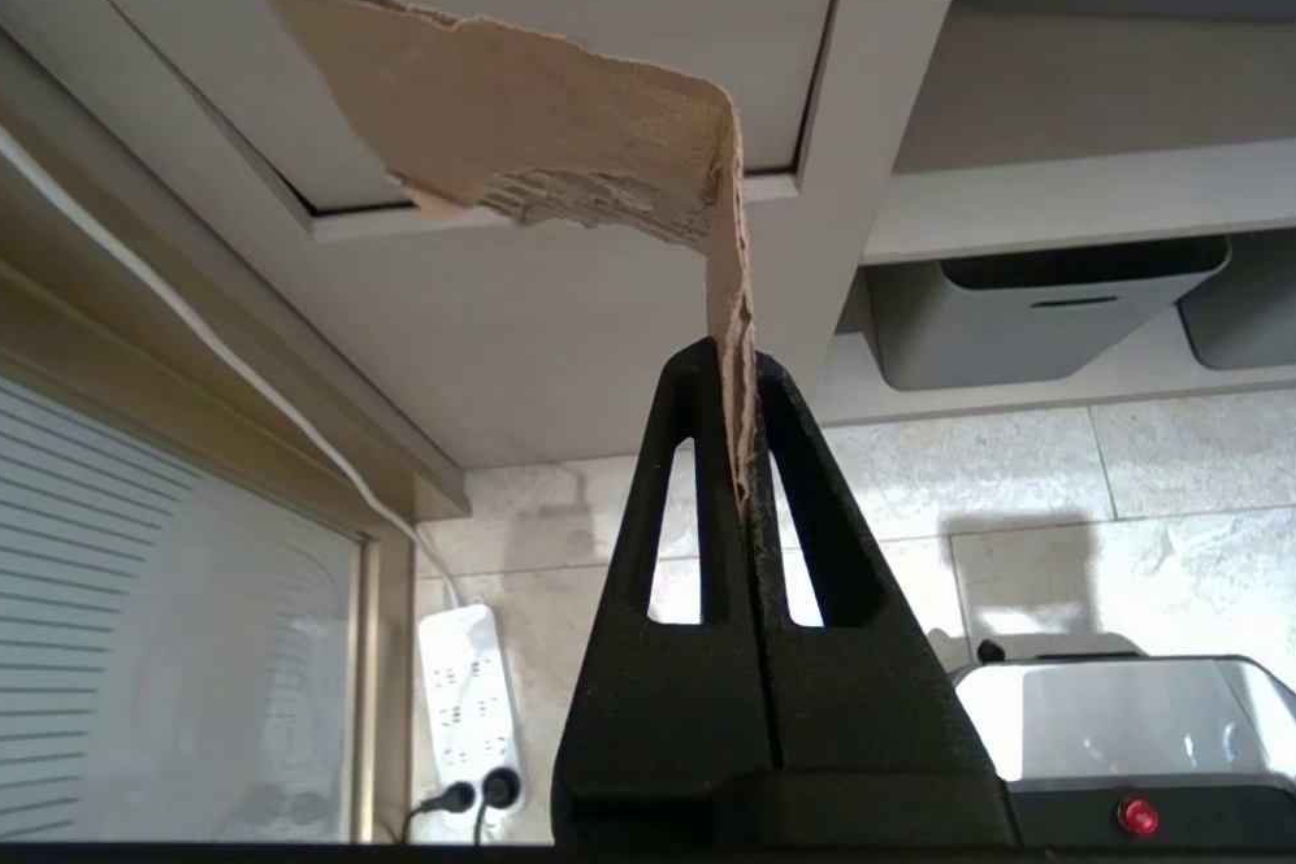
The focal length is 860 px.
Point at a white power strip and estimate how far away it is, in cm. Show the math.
Location: (462, 660)
Opposite edges: (430, 727), (513, 710)
Span in the image = √((513 - 430)² + (727 - 710)²) = 85 px
Physical span ≈ 9.4 cm
Distance = focal length · physical span / span in the image = 860 · 9.4 / 85 = 95.1 cm
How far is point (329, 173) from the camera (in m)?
0.48
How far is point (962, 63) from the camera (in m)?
0.69
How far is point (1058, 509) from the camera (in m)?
1.01
